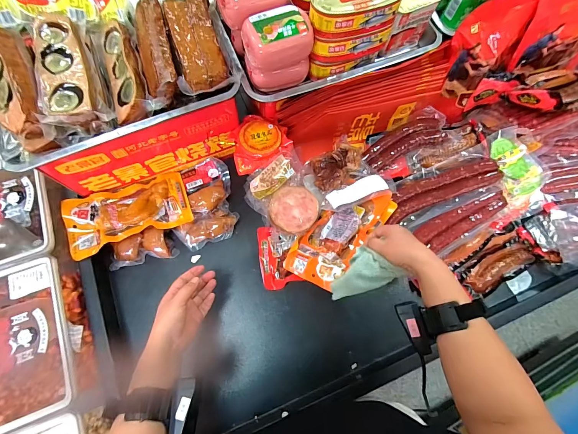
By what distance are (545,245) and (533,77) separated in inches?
13.43

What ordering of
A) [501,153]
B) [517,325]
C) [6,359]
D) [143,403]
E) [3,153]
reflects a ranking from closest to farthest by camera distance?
[143,403], [3,153], [6,359], [501,153], [517,325]

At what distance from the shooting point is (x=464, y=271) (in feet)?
1.970

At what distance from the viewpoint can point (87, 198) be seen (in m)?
0.581

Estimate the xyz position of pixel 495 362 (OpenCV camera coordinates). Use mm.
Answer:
(242, 171, 338)

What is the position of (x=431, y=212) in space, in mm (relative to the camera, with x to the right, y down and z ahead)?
(281, -8, 570)

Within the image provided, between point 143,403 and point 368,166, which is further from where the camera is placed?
point 368,166

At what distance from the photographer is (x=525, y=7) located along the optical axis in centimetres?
49.5

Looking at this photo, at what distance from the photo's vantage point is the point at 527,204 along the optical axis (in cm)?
59.1

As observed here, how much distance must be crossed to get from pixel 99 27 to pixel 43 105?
0.628ft

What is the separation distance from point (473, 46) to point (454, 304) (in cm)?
45.2

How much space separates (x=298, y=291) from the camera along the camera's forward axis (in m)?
0.601

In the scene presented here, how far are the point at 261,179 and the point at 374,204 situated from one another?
229mm

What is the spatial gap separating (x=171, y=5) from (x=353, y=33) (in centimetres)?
28.9

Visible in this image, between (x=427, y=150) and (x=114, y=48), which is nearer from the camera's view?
(x=114, y=48)

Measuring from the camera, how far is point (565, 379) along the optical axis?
3.290 feet

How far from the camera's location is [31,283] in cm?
48.4

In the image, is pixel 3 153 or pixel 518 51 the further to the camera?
pixel 518 51

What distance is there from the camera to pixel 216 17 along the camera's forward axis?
492 mm

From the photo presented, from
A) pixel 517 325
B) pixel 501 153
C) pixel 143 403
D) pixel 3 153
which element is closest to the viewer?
pixel 143 403

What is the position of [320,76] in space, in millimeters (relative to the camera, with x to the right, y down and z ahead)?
(55, -247, 507)

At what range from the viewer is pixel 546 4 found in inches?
19.85

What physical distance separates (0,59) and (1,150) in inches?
5.11
